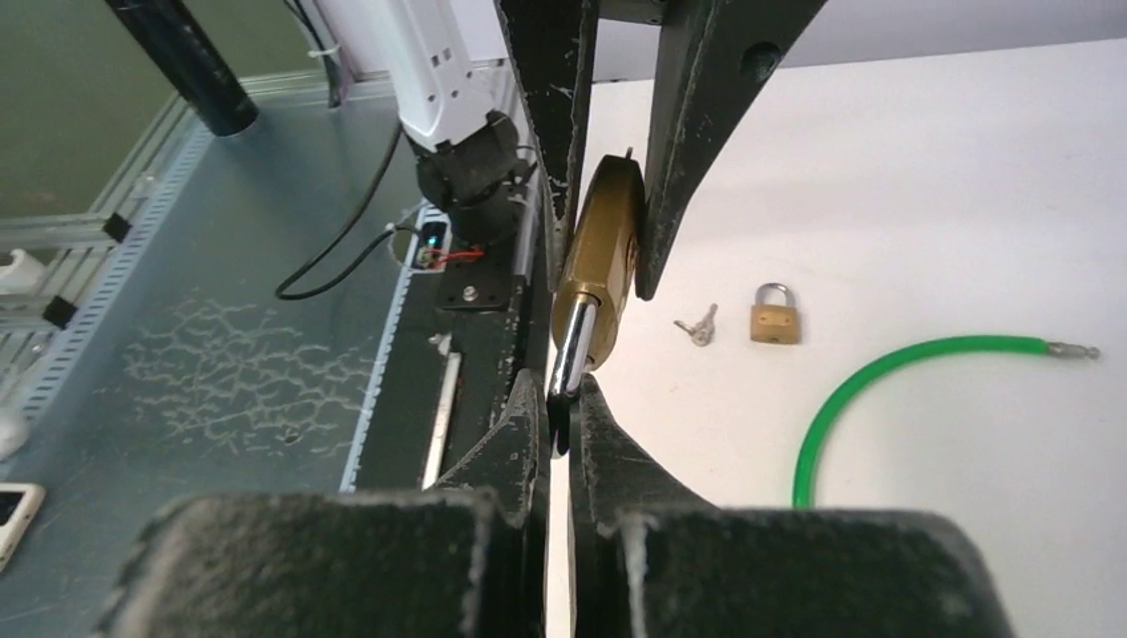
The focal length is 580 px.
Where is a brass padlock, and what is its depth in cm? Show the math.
Location: (776, 328)
Opposite edges: (751, 313), (798, 313)
Span in the image = 798 − 751 = 47 px
True span ≈ 3.8 cm
Depth = focal length × true span ÷ span in the image = 580 × 3.8 ÷ 47 = 46.9 cm
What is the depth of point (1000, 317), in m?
0.459
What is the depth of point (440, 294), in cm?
55.0
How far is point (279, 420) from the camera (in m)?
0.503
